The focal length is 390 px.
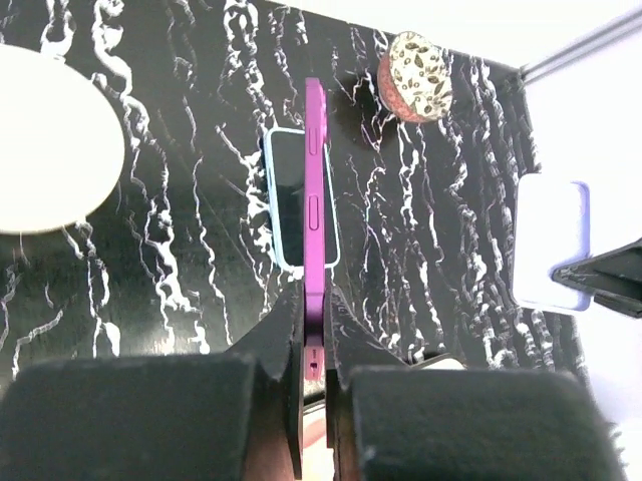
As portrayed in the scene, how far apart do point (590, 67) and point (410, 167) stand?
0.475 meters

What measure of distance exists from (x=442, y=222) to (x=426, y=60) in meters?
0.222

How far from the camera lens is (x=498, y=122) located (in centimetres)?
68.3

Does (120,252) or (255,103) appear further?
(255,103)

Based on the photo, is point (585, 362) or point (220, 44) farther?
point (585, 362)

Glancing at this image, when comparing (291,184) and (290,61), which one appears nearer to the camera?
(291,184)

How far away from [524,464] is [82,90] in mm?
320

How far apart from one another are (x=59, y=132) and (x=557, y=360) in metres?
0.769

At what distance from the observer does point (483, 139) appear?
0.648m

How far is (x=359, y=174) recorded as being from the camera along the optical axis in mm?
482

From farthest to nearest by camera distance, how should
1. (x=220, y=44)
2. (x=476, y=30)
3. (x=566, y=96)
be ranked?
(x=566, y=96) → (x=476, y=30) → (x=220, y=44)

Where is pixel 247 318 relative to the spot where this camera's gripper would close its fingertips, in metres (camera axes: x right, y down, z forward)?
(-0.070, 0.052, 0.225)

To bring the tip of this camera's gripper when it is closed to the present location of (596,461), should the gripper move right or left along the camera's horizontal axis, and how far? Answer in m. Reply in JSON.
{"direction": "right", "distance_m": 0.023}

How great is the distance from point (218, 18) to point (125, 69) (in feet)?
0.393

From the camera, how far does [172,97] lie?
365 millimetres

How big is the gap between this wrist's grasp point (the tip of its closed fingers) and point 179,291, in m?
0.231

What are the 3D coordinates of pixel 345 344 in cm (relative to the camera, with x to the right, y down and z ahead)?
(0.5, 2.3, 9.0)

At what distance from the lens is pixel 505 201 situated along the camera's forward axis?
2.154ft

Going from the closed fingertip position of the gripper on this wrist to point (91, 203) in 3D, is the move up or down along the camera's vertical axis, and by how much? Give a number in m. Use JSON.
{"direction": "up", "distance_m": 0.046}

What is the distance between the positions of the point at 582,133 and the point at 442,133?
0.351 metres

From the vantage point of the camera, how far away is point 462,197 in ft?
1.941

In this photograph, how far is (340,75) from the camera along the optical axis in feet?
1.606

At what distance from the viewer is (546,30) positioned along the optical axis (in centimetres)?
66.4

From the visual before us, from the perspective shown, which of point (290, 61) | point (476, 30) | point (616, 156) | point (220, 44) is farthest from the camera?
point (616, 156)

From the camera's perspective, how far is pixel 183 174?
1.181 ft

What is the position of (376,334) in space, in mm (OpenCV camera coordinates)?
(13, 22, 95)

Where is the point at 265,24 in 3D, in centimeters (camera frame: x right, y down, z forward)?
(-6.4, -24.8, 43.7)
